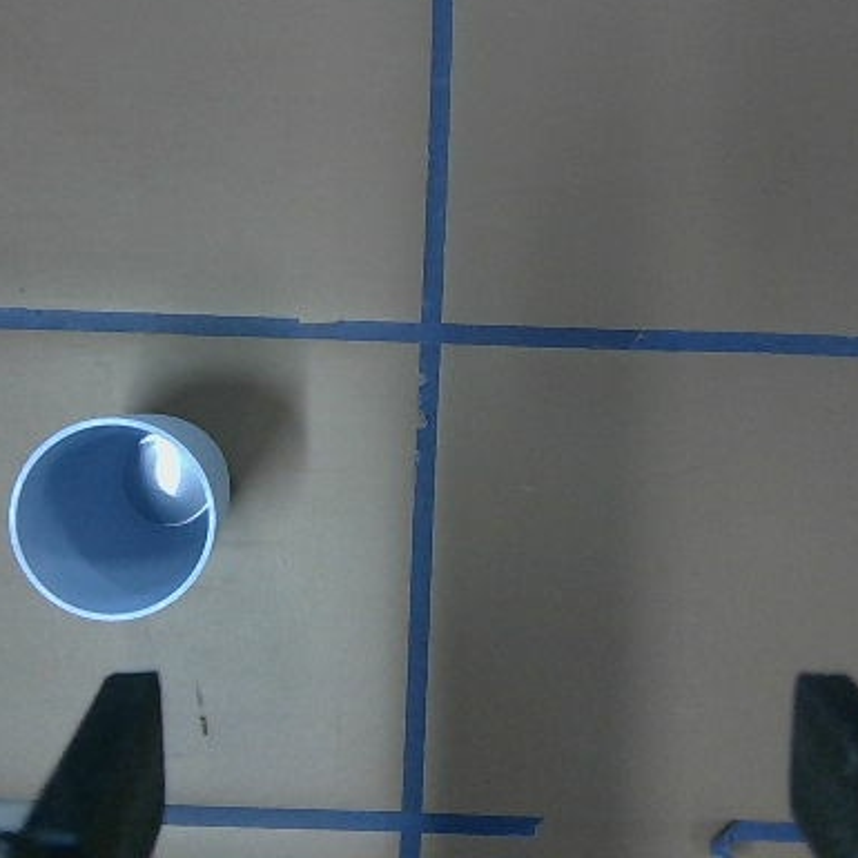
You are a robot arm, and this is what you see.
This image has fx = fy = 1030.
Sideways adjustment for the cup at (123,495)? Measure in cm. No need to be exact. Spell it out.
left fourteen centimetres

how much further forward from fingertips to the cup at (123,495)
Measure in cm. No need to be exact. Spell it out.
thirty-three centimetres

